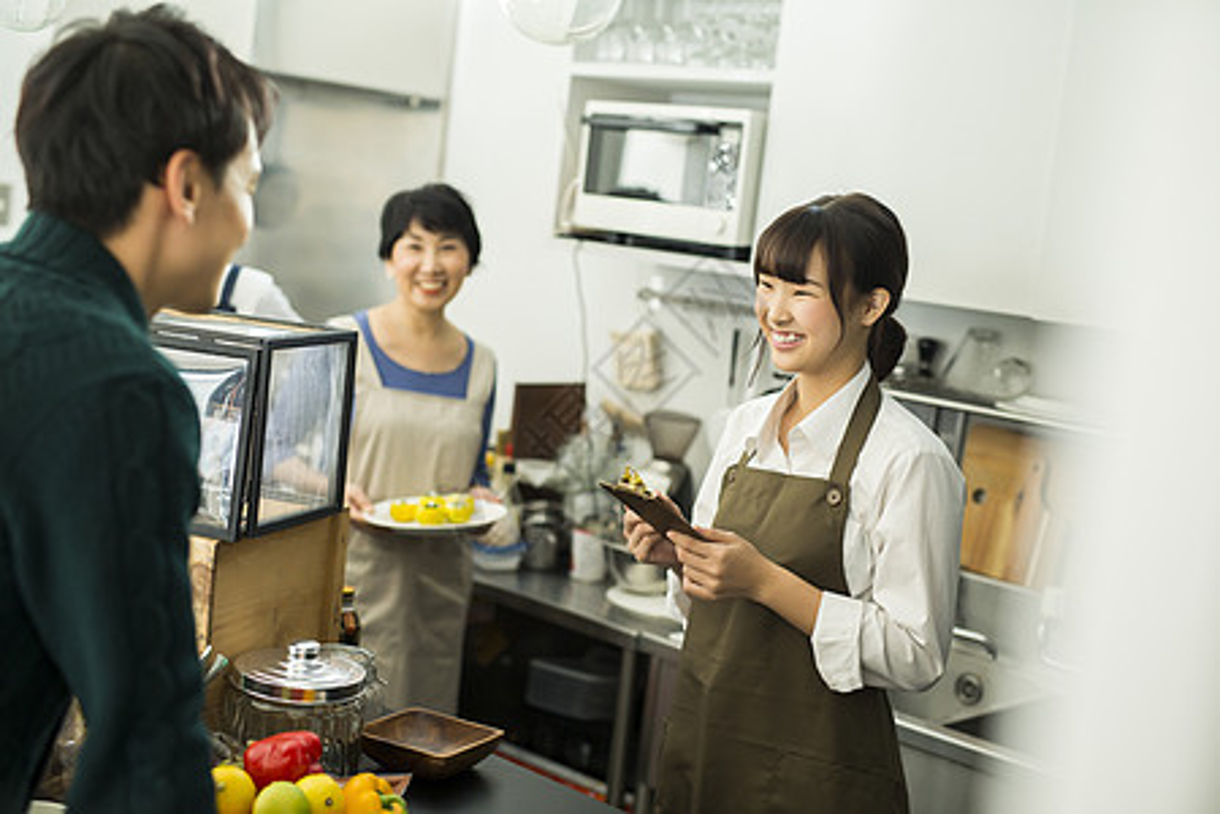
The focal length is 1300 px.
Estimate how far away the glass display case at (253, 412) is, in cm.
182.2
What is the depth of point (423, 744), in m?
1.870
